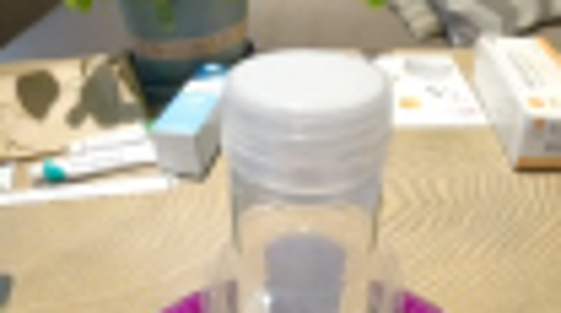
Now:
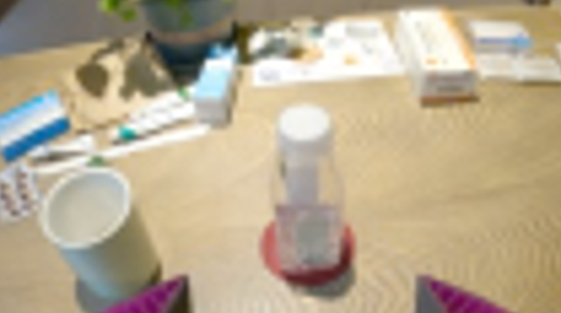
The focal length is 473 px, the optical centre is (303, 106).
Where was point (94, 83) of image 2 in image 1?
[36, 98]
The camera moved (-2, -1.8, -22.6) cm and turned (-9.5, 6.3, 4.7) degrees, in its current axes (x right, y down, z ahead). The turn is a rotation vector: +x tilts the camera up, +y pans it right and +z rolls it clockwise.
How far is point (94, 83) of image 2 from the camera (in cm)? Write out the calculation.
In image 1: (36, 98)
Lens distortion: too large to triangulate
Depth by eye ≈ 59.2 cm
